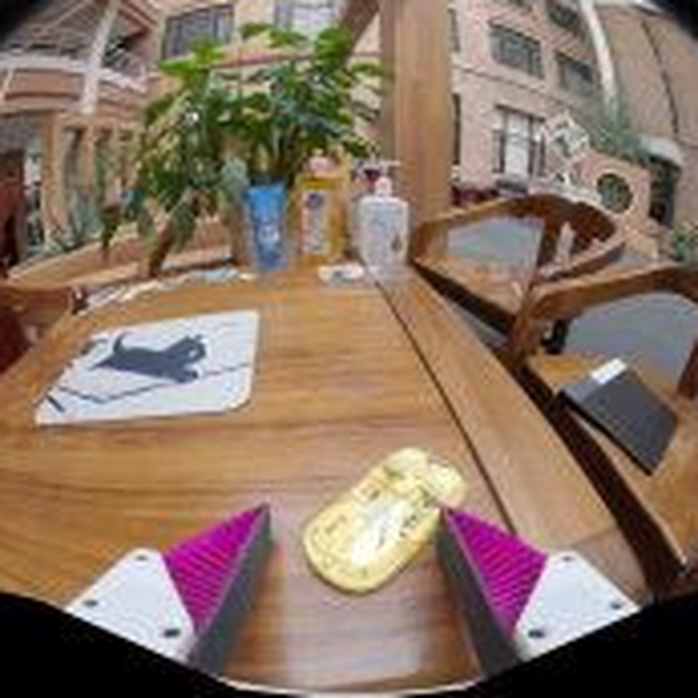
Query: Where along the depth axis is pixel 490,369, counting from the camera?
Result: Somewhere near 34.1 cm.
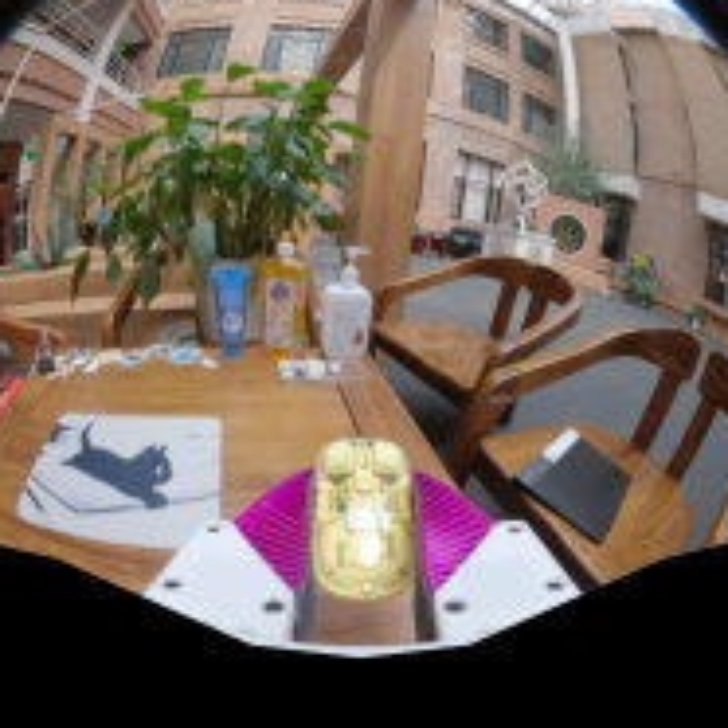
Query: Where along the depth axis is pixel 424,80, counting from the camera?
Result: Somewhere near 128.0 cm.
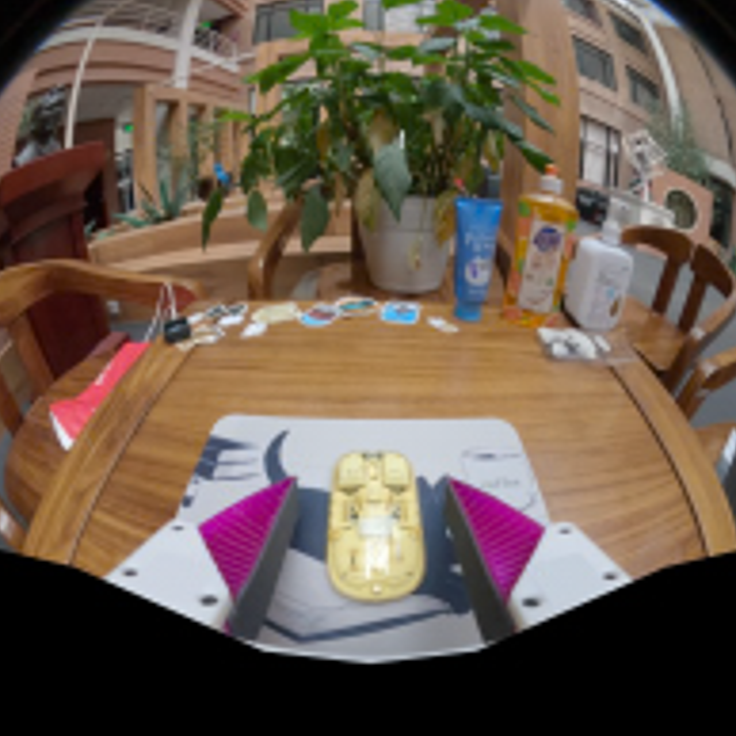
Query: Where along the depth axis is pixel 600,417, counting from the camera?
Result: Somewhere near 27.2 cm.
